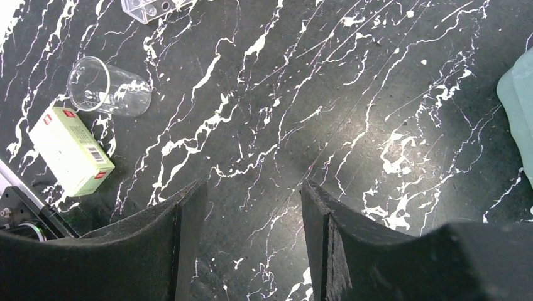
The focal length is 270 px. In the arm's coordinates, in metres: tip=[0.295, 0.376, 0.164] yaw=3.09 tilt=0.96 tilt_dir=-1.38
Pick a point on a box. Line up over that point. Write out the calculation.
Box: pixel (80, 165)
Spot straight below the gripper: (302, 176)
Gap right in the image ≈ -0.270 m
Gap up in the image ≈ 0.012 m
Image right, in the arm's axes = (cos(yaw), sin(yaw)) = (cos(3.09), sin(3.09)) = (-0.999, 0.052)
Image up, in the arm's axes = (-sin(yaw), cos(yaw)) = (-0.052, -0.999)
Move = gap right × image right + gap up × image up = -0.270 × (-0.999, 0.052) + 0.012 × (-0.052, -0.999) = (0.269, -0.026) m
Goal = tip + move = (0.295, 0.376) + (0.269, -0.026) = (0.564, 0.350) m
Distance to move = √(0.269² + (-0.026)²) = 0.270 m
Lined up to begin with (within 0.02 m)? 0.270 ≥ 0.02, so no
